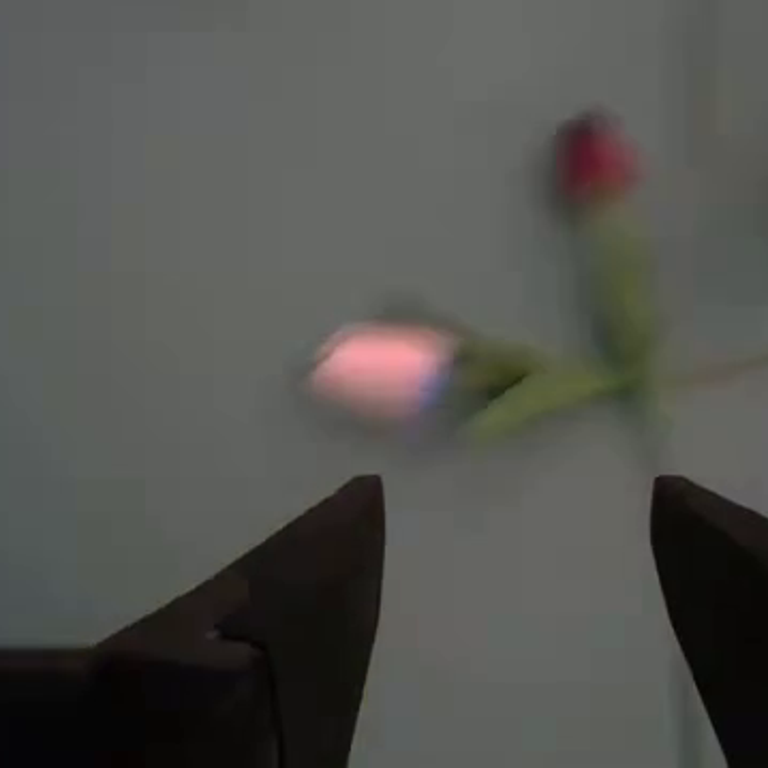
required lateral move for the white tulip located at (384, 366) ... left
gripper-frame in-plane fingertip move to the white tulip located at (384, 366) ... left 1.5 in, down 1.1 in
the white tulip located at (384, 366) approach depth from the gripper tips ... 6.3 in
